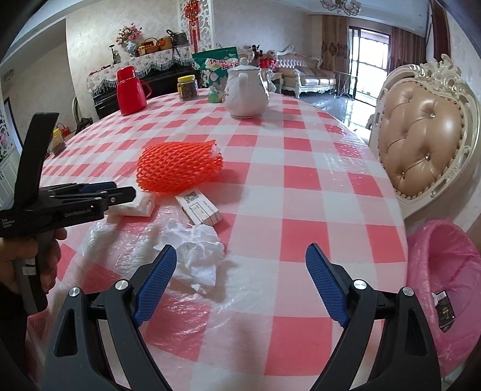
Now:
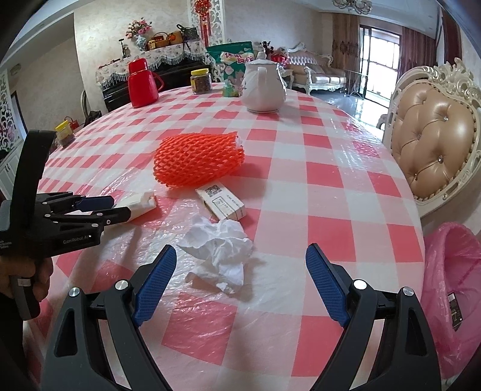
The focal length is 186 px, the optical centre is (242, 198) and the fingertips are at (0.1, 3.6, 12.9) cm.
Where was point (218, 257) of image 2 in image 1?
[190, 260]
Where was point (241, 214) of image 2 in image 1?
[216, 219]
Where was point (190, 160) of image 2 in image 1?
[169, 168]
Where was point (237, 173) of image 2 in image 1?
[215, 179]
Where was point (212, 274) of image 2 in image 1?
[187, 276]
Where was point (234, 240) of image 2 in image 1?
[206, 244]
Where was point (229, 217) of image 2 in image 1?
[204, 222]
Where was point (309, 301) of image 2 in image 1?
[281, 302]
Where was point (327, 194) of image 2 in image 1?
[304, 197]
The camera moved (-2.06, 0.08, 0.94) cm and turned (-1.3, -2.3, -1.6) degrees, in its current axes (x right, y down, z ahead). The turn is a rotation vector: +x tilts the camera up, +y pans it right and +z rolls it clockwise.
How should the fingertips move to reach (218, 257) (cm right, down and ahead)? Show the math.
Match in image 1: (190, 260)
Lens distortion: too large to triangulate
Depth by eye ≈ 14.3 cm
Right of the camera ≈ -1.9 cm
Down from the camera ≈ 4.7 cm
From the fingertips = (right, down, depth) − fingertips = (-1.9, 4.7, 14.3) − (0.1, 3.6, 12.9) = (-2.0, 1.1, 1.4) cm
Between the fingers? maybe
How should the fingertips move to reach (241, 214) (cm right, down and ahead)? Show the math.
Match in image 1: (216, 219)
Lens distortion: small
Without the rotation = (216, 219) rotated by (1.3, 2.3, 1.6) degrees = (223, 214)
Shift in x = 223 − 241 = -18 px
Pixels from centre = 223 − 242 = -19 px
Depth = (focal length × move right − pixels from centre × move ahead) / shift = (186 × (-2.06) − (-19) × 0.94) / (-18) = (-383.16 − (-17.86)) / (-18) = -365.3 / (-18) = 20.3 cm
Right of the camera = (x − centre x) × depth / focal length = (241 − 242) × 20.3 / 186 = -0.1 cm
Down from the camera = (y − centre y) × depth / focal length = (214 − 198) × 20.3 / 186 = 1.7 cm
From the fingertips = (right, down, depth) − fingertips = (-0.1, 1.7, 20.3) − (0.1, 3.6, 12.9) = (-0.2, -1.9, 7.4) cm
Between the fingers? no
